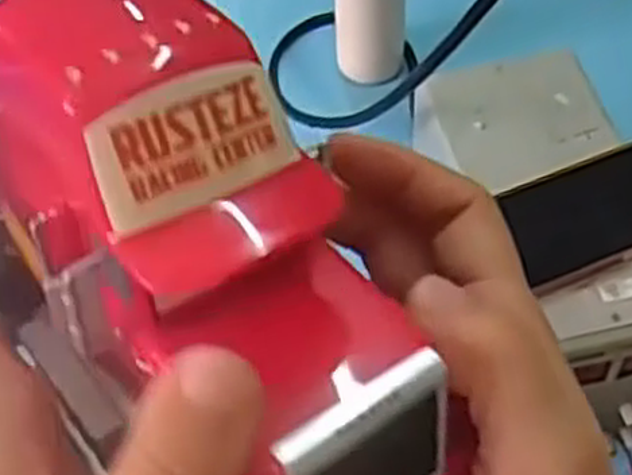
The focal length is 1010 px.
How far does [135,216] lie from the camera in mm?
192

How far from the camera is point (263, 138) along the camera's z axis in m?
0.20

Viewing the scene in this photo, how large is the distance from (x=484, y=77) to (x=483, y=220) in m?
0.53

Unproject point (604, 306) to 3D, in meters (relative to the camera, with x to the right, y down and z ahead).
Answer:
(0.183, 0.044, 0.638)

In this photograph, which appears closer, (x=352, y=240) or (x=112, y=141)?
(x=112, y=141)

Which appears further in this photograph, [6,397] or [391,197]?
[391,197]

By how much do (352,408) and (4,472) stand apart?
0.229 feet

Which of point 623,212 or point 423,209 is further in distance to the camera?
point 623,212

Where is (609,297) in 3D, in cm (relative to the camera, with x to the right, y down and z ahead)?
(18.7, 3.8, 64.2)

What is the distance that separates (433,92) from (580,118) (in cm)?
10.9

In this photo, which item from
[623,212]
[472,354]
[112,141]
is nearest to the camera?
[112,141]

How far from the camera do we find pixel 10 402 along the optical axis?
8.11 inches

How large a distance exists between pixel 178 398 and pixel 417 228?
9.8cm

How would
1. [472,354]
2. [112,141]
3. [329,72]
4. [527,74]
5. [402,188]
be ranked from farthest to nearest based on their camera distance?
[329,72]
[527,74]
[402,188]
[472,354]
[112,141]

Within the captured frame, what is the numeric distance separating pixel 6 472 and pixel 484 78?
2.004ft

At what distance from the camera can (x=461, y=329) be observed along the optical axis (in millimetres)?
211

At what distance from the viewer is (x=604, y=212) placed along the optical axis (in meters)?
0.69

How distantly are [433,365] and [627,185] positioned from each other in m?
0.53

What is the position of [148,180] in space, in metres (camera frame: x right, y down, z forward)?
(-0.031, -0.011, 0.191)

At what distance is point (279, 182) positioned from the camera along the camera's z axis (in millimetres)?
208

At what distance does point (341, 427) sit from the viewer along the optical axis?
18.8 centimetres

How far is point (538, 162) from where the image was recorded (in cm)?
71.3

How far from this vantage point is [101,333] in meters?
0.21
